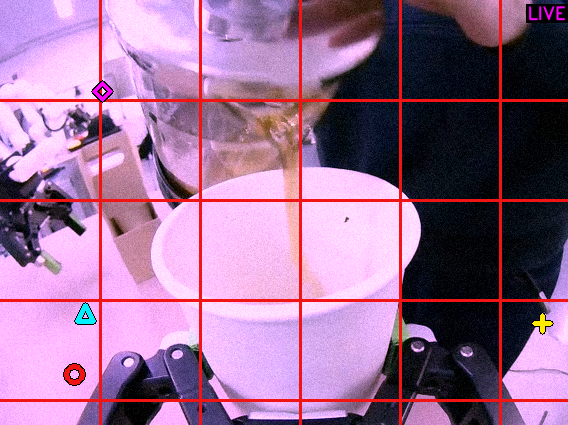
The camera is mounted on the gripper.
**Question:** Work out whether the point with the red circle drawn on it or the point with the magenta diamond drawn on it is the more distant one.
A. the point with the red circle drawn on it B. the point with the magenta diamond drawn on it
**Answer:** B

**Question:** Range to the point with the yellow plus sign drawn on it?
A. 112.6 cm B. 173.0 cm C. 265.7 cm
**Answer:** A

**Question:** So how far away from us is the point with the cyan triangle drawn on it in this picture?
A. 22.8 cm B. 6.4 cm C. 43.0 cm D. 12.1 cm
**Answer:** C

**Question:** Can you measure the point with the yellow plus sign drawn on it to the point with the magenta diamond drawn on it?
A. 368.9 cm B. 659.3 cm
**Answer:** B

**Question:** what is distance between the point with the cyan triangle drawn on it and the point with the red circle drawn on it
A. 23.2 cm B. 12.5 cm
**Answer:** B

